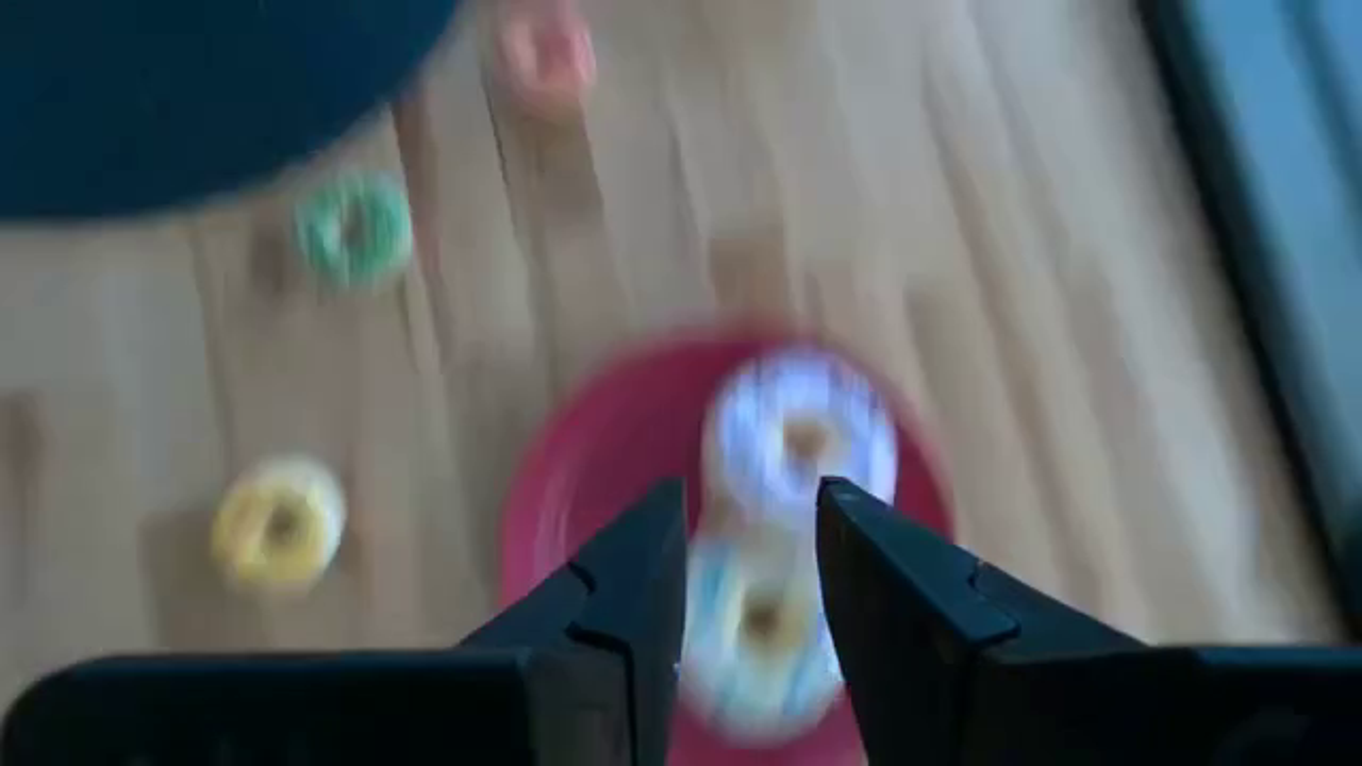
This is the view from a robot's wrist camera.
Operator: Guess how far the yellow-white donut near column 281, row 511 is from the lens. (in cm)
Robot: ~28.4cm
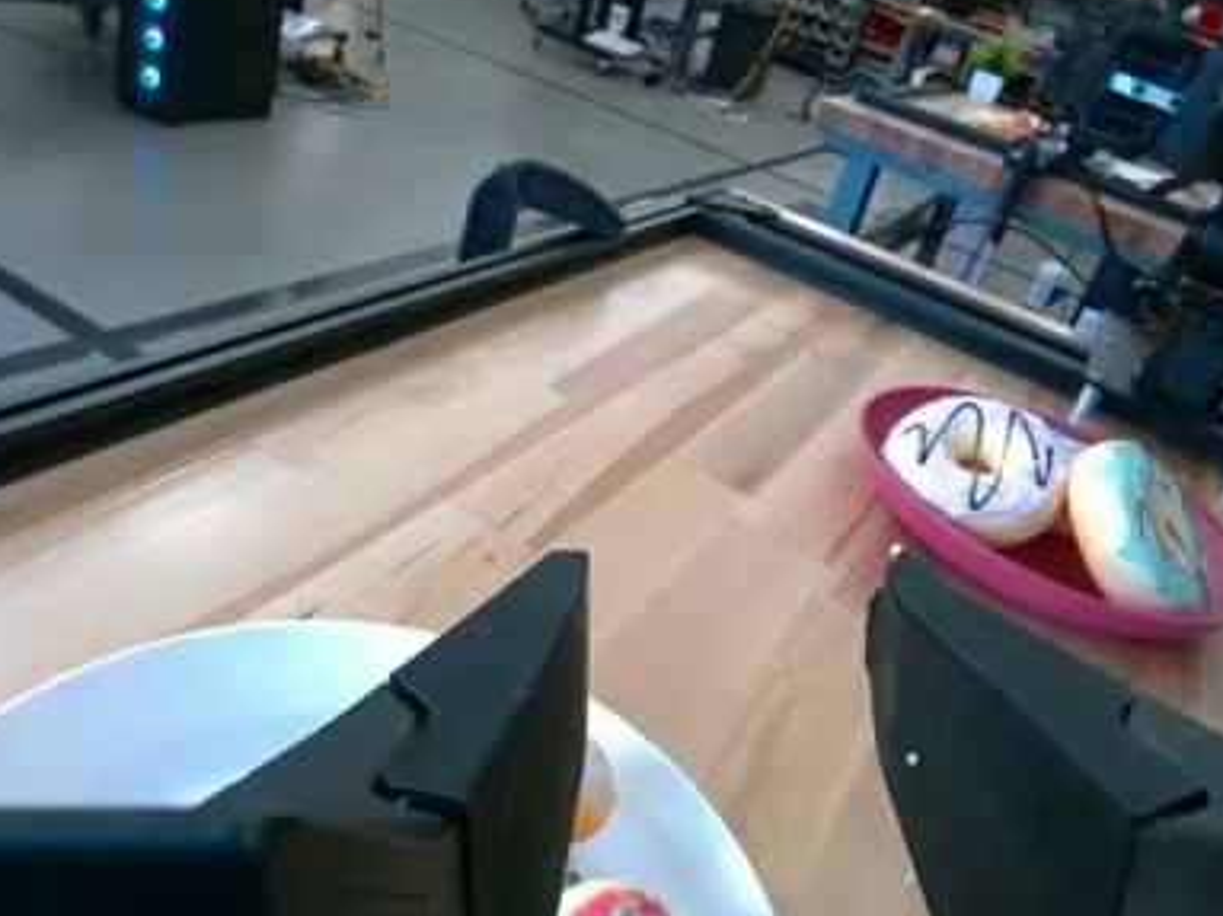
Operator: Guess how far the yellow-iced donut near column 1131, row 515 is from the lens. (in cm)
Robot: ~44.2cm
